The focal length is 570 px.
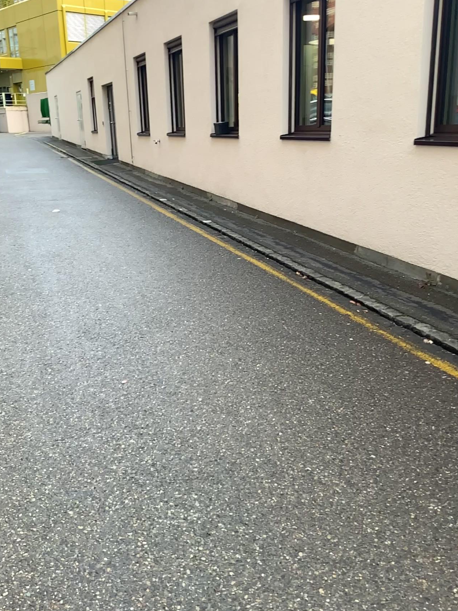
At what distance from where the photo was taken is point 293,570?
204 cm

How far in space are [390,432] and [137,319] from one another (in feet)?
7.16

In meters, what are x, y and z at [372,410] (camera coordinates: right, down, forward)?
(0.77, 0.57, 3.14)

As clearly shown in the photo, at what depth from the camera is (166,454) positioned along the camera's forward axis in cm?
271

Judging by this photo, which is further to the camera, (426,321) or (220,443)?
(426,321)

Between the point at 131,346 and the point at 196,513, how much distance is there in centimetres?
177

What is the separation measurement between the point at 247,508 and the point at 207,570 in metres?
0.37

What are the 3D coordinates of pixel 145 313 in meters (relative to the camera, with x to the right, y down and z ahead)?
(-0.66, 0.06, 4.52)

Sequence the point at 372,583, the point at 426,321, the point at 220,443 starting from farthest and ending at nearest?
the point at 426,321 > the point at 220,443 > the point at 372,583

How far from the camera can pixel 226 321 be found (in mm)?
4406

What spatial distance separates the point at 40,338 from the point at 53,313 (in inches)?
19.0

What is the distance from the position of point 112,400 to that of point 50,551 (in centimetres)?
115

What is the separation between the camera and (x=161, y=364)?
11.9ft

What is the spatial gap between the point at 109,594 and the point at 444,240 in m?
4.02

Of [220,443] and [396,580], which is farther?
[220,443]

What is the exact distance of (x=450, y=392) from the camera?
3.38 metres

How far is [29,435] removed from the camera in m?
2.83

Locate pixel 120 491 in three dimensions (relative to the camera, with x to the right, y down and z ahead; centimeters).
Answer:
(-45, 78, 244)

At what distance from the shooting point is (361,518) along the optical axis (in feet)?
7.56

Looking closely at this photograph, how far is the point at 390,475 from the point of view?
2.59 meters

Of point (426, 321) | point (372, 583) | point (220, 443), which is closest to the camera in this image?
point (372, 583)

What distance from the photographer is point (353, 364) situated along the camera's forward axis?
3.72 m

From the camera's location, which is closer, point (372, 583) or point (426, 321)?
point (372, 583)
